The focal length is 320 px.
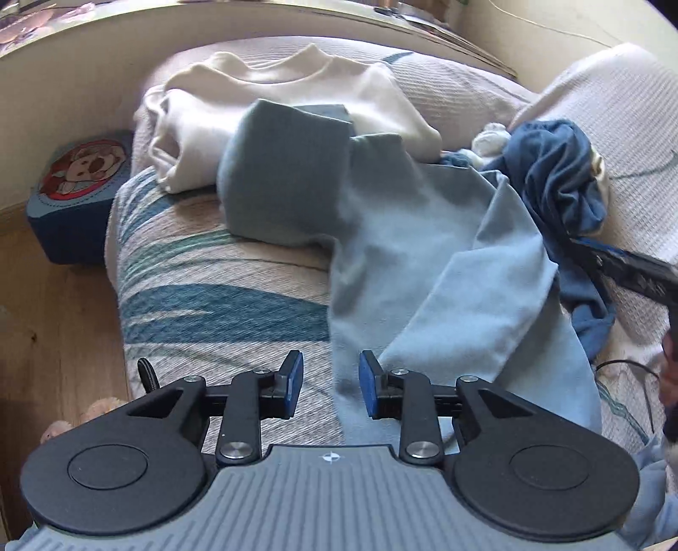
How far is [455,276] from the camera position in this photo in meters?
0.258

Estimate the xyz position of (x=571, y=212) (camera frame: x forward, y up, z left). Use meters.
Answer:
(0.298, 0.086, -0.299)

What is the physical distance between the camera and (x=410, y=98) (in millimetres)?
406

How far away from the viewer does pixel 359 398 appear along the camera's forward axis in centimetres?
19.1

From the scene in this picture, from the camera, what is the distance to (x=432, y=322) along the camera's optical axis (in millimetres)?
228

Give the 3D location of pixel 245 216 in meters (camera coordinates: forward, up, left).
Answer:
(0.231, 0.050, 0.063)

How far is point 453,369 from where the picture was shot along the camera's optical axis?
198 millimetres

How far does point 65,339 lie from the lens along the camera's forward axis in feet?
1.623

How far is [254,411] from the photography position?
7.9 cm

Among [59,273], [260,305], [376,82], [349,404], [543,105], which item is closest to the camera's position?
[349,404]

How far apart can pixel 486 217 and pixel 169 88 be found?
383mm

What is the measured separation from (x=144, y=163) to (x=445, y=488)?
400 millimetres

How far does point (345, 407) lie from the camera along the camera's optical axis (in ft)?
0.613

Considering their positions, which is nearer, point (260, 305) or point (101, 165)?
point (260, 305)

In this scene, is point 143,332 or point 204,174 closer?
point 143,332

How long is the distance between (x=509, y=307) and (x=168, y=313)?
0.265 metres

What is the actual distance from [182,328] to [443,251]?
23.7 centimetres

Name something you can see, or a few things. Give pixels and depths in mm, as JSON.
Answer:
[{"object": "light blue shirt", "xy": [424, 237], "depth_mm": 296}, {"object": "sofa", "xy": [204, 271], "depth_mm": 218}, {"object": "bunched-up dark blue garment", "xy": [559, 178], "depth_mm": 299}, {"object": "cream shirt", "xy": [297, 98], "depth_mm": 314}]
